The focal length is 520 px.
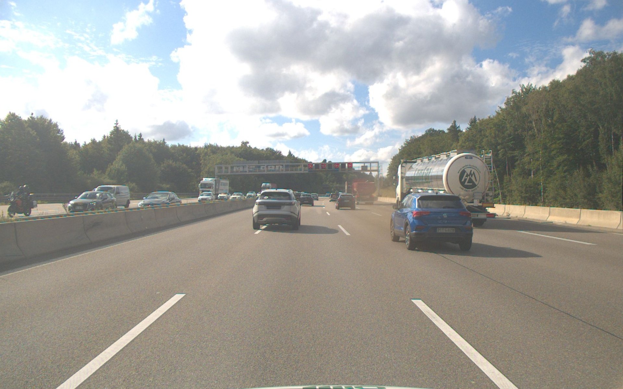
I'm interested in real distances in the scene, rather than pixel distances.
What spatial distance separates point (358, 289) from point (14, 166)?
68.7 m

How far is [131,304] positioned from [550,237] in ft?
52.3

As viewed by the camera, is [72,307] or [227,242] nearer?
[72,307]

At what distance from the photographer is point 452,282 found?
30.2 ft

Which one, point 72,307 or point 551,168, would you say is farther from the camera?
point 551,168

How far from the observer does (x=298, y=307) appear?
7098 millimetres

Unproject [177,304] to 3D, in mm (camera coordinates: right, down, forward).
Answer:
(-1900, 1473, 7166)

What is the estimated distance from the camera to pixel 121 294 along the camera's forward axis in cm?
779

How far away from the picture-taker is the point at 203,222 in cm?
2604

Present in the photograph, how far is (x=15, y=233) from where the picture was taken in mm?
11338

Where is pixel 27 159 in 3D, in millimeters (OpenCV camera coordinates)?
(-36778, -3913, 66712)

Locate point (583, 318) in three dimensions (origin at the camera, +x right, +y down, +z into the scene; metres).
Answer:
(3.34, 1.52, 6.55)

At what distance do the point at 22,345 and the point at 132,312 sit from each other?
1577 mm

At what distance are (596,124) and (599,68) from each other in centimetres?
1108

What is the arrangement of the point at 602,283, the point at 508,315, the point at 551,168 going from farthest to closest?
1. the point at 551,168
2. the point at 602,283
3. the point at 508,315

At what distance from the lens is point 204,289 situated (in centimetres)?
822

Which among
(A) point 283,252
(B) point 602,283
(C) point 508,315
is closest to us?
(C) point 508,315

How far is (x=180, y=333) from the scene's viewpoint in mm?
5691

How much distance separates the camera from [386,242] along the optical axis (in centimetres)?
1663

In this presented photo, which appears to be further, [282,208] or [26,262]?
[282,208]

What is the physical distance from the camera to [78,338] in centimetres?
543

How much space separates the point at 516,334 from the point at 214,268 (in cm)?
644

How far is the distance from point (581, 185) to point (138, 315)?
195 ft
